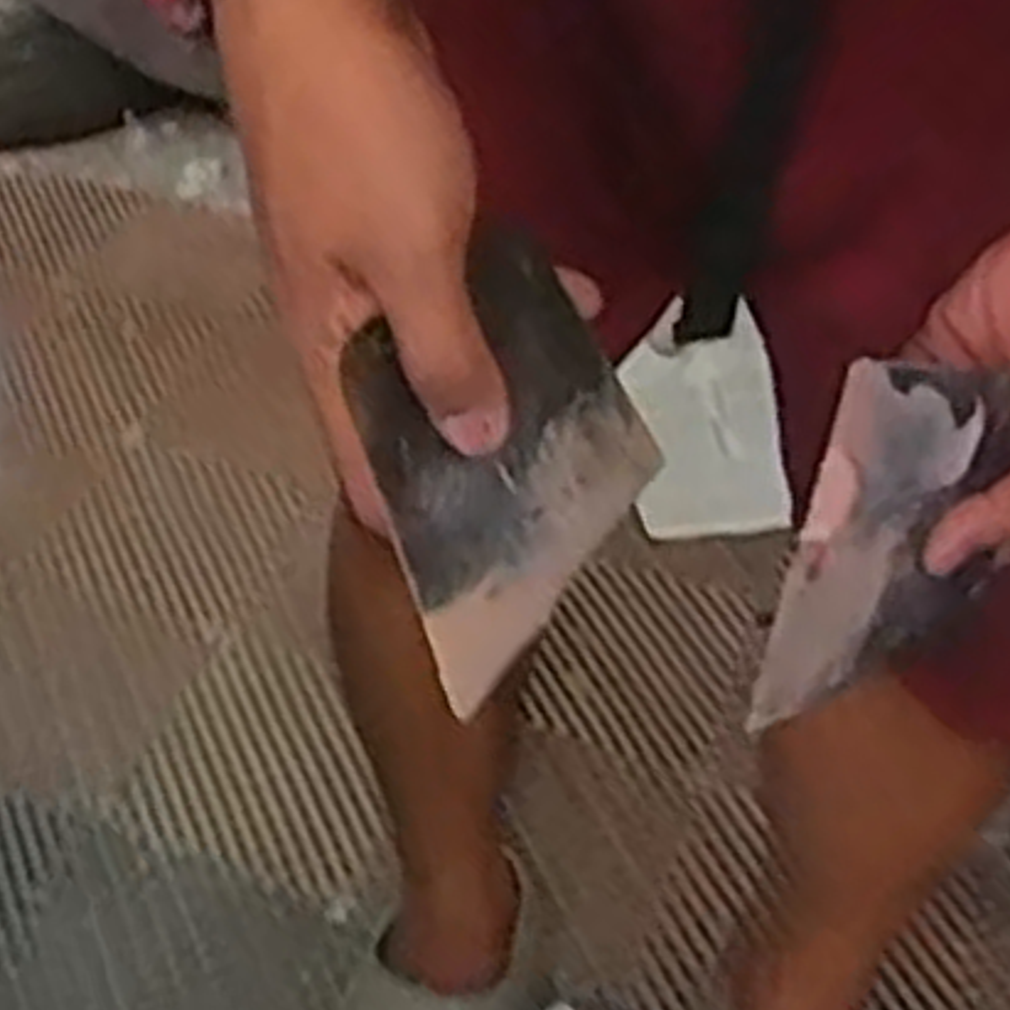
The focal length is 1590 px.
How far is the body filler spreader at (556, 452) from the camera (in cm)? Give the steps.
Opposite edges: (499, 225), (461, 720)
True size ≈ 14.1 cm
Size in pixels = √((499 - 461)² + (720 - 225)²) = 496 px
Depth = focal length × true size / size in pixels = 1590 × 14.1 / 496 = 45.2 cm
